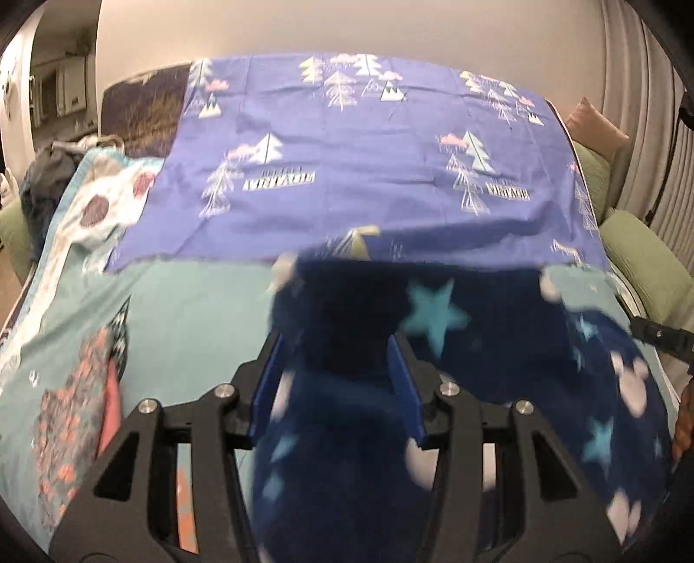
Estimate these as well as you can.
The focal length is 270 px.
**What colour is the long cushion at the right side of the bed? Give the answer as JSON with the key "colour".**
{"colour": "green"}

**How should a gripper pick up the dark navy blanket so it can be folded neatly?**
Pinch it gently by a corner or edge and lift slowly so the fabric doesn't bunch up.

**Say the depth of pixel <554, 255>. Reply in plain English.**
Relative to the camera, pixel <554, 255> sits at a depth of 50.6 centimeters.

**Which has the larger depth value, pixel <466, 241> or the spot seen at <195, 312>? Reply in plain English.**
Of the pair pixel <466, 241> and the spot seen at <195, 312>, the one farther out is pixel <466, 241>.

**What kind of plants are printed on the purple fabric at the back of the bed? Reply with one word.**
Trees

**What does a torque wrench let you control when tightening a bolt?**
How much turning force is applied

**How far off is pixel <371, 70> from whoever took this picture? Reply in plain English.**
The distance between the lens and pixel <371, 70> is 68.8 centimeters.

